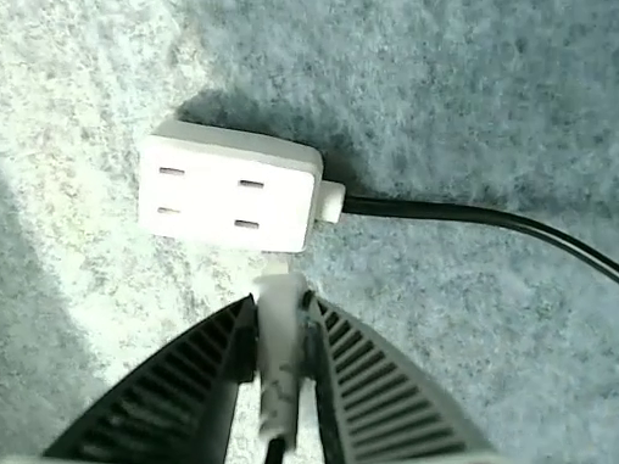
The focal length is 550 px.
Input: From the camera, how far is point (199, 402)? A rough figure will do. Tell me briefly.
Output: The z-distance from the camera to point (199, 402) is 94mm.
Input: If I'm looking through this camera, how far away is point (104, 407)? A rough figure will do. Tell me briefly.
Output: The distance between the lens and point (104, 407) is 92mm.
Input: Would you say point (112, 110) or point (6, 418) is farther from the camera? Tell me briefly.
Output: Given point (112, 110) and point (6, 418), the farther one from the lens is point (6, 418).
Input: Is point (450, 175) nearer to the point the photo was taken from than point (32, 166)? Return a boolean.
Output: true
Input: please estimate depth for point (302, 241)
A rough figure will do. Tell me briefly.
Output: The z-distance from the camera to point (302, 241) is 155mm.
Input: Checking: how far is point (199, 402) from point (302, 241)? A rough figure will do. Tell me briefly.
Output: The real-world distance between point (199, 402) and point (302, 241) is approximately 68mm.
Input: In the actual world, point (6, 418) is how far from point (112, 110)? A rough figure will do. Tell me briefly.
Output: Going straight from point (6, 418) to point (112, 110) covers 161mm.
